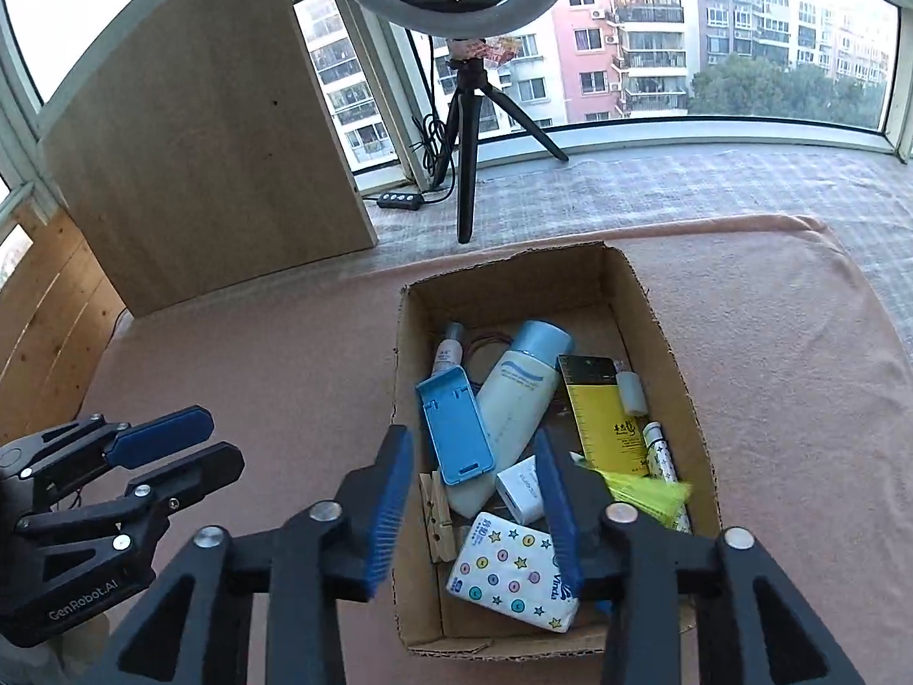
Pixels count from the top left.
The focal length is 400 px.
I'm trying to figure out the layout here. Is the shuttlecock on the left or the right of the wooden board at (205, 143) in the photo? right
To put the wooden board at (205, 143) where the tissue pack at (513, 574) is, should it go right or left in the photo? right
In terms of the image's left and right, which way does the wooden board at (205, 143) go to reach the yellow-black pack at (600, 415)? right
